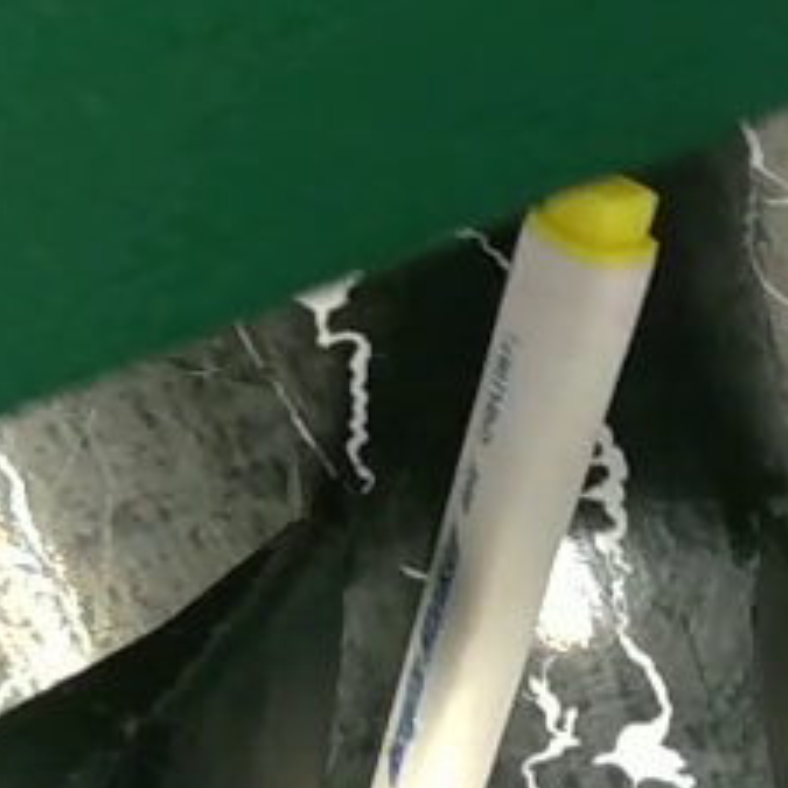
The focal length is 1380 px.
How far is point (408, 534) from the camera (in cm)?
15.1
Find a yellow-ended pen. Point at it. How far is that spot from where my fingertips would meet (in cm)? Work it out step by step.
Where the fingertips would meet: pixel (536, 547), depth ≈ 14.9 cm
Yellow-ended pen: pixel (488, 565), depth ≈ 13.9 cm
Forward = object depth - fingertip depth = 13.9 - 14.9 = -1.0 cm
Right of the fingertips ≈ -0.5 cm
Down from the fingertips ≈ 0.1 cm
Total distance = √(forward² + right² + down²) = √((-1.0)² + (-0.5)² + 0.1²) = 1.1 cm
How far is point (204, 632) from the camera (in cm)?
10.9
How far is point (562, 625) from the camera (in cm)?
15.6
